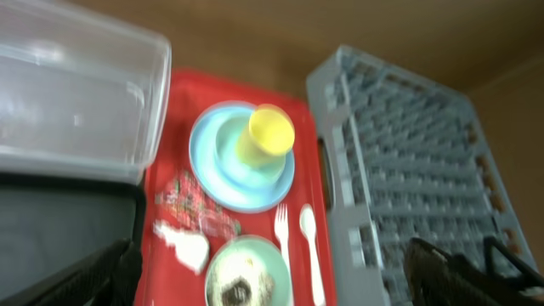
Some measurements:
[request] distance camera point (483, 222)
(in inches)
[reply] Roughly 24.2 inches.
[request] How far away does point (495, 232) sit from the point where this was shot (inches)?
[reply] Roughly 24.6 inches.
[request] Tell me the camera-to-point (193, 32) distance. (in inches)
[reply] Roughly 20.6 inches.
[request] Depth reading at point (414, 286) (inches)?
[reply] Roughly 3.5 inches.
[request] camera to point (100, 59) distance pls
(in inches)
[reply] Roughly 15.5 inches.
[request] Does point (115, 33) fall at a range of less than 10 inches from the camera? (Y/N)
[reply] N.
